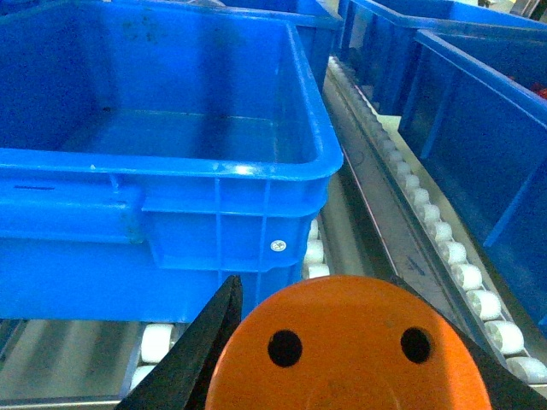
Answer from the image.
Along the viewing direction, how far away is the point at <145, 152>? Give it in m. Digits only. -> 0.483
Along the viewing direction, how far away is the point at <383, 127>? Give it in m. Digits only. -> 0.667
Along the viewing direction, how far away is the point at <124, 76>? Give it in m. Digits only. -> 0.532
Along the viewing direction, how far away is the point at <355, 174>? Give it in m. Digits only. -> 0.501
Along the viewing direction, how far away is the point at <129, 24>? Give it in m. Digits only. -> 0.485
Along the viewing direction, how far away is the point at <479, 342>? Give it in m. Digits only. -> 0.314
